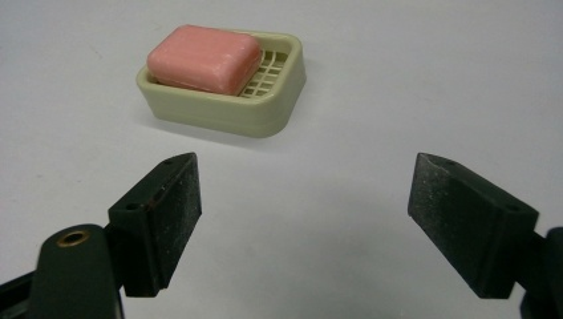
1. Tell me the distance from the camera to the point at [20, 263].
approx. 18.2 cm
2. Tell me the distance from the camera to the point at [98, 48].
approx. 32.3 cm
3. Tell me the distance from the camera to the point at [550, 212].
approx. 16.0 cm
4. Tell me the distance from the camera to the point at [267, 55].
approx. 24.8 cm
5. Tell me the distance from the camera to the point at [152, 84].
approx. 21.8 cm
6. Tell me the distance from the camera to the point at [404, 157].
approx. 19.1 cm
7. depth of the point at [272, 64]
approx. 24.1 cm
